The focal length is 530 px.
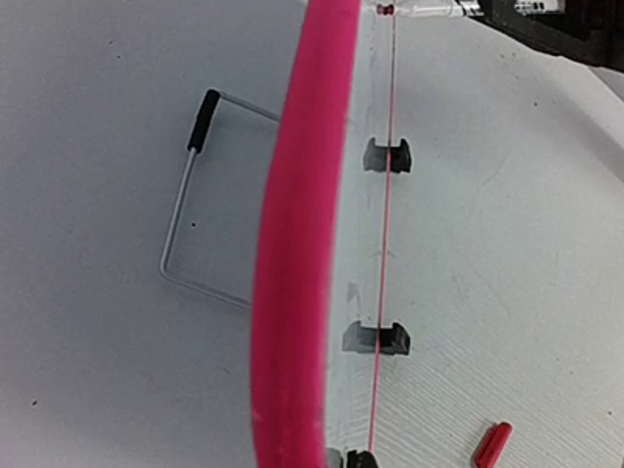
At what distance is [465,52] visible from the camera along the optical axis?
568mm

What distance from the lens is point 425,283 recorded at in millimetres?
401

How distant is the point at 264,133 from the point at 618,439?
16.18 inches

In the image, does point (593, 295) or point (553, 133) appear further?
point (553, 133)

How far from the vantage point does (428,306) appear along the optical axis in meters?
0.392

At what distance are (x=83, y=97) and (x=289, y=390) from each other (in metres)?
0.372

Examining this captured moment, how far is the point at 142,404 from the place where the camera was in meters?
0.290

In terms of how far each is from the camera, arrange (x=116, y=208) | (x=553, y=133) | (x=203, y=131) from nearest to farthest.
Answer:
(x=116, y=208) < (x=203, y=131) < (x=553, y=133)

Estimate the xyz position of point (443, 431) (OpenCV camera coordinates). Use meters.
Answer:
(0.091, 0.140, 0.350)

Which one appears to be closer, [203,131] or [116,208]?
[116,208]

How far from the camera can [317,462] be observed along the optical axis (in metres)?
0.057

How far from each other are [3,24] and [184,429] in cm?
34.2

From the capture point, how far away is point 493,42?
0.602 metres

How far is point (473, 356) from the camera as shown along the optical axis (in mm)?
386

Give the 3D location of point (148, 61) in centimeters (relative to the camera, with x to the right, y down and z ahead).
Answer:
(-13.3, -13.7, 39.9)

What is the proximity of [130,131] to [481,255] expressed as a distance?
298mm

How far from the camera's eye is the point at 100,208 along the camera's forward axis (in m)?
0.332

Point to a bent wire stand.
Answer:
(183,206)
